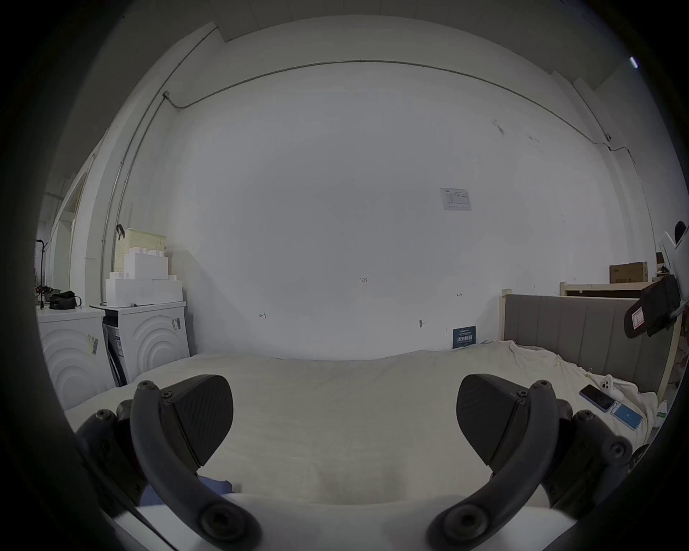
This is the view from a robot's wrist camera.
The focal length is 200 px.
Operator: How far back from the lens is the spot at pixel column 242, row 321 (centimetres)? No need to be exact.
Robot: 122 cm from the camera.
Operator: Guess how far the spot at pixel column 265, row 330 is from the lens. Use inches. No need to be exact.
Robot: Approximately 48 in.
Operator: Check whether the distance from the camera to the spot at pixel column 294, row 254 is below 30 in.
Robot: no
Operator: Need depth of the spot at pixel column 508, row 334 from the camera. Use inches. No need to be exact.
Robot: I'd estimate 38 in.
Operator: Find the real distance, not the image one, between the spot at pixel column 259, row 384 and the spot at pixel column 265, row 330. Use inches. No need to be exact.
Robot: Roughly 19 in.
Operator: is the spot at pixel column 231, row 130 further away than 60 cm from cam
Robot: yes
